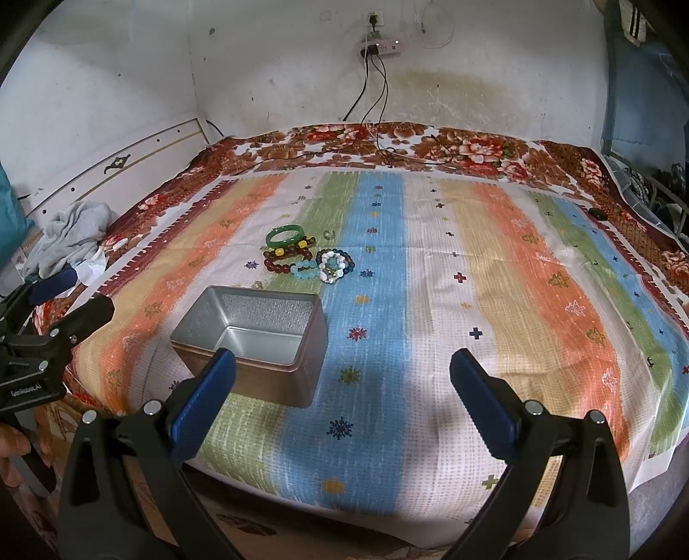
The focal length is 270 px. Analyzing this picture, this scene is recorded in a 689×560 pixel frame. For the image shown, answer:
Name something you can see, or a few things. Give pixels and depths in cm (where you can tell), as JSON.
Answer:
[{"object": "light blue bead bracelet", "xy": [304, 269]}, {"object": "small green ring", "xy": [329, 234]}, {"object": "striped cover", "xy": [430, 280], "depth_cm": 37.1}, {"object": "green bangle", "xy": [286, 236]}, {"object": "dark red bead bracelet", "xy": [280, 260]}]

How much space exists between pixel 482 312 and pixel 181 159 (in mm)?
1341

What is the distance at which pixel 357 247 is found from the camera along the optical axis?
449 millimetres

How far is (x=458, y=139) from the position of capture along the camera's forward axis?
0.862 metres

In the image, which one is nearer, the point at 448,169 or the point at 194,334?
the point at 194,334

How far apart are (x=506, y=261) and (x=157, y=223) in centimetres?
85.8

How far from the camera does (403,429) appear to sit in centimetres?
20.7

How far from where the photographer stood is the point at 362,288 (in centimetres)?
36.7

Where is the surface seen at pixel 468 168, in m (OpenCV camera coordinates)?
(0.425, -0.379, 0.784)

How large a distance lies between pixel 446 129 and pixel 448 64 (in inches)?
12.58

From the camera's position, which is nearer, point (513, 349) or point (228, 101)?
point (513, 349)

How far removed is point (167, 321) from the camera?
32.2 centimetres

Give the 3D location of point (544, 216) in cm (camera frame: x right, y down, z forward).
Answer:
(51.3, -16.1, 52.4)

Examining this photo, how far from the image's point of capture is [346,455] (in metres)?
0.195

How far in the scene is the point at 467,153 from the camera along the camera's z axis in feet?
2.720

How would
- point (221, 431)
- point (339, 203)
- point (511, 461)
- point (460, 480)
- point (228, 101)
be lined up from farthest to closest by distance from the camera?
point (228, 101) → point (339, 203) → point (221, 431) → point (460, 480) → point (511, 461)

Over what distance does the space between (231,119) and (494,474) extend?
62.70 inches

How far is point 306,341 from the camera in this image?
0.719 ft
